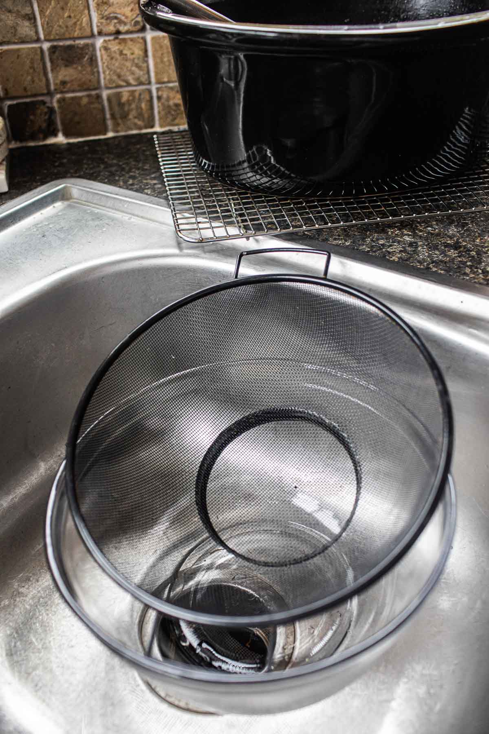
[INFO] the black rim of strainer at column 303, row 609 vs the strainer wire handle closest: black rim of strainer
[INFO] the fine mesh strainer at column 260, row 451 width (real) (centimeters): 21.4
[INFO] real length of the strainer wire handle (centimeters): 5.8
[INFO] the black rim of strainer at column 303, row 609_width (centimeters): 19.5
